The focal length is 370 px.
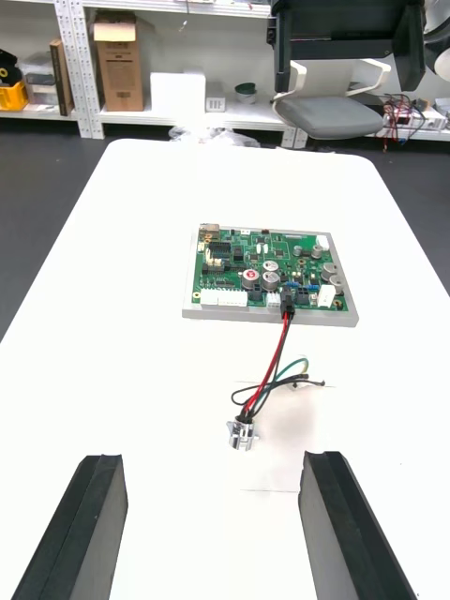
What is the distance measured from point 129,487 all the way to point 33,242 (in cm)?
169.4

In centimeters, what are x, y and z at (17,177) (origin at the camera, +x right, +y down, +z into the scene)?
(-124.0, -73.5, 221.1)

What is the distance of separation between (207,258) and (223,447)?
23.3 cm

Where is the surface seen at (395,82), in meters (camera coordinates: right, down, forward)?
(1.346, -1.678, 2.826)

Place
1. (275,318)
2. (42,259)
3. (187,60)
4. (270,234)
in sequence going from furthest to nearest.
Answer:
1. (187,60)
2. (42,259)
3. (270,234)
4. (275,318)

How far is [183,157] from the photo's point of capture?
997 mm

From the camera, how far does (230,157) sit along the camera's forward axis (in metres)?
1.018

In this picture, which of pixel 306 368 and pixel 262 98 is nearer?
pixel 306 368

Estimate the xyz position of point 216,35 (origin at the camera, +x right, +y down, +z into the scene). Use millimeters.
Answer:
(-40, -1848, 2549)

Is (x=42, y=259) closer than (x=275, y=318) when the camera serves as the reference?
No

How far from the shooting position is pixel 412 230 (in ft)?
6.694

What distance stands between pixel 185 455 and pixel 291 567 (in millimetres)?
157

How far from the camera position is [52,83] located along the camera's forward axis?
2411 mm

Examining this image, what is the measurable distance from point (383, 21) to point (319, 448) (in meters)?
0.439

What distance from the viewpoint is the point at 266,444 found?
0.451m

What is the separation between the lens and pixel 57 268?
65.0 cm

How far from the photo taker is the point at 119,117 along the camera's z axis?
2.476 metres

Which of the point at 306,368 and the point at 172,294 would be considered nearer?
the point at 306,368

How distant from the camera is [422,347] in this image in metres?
0.583

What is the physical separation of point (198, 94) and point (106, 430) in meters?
2.495

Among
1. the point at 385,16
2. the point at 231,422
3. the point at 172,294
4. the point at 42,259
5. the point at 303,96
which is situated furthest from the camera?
the point at 303,96

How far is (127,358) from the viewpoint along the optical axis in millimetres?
527

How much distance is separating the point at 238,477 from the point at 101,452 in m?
0.162
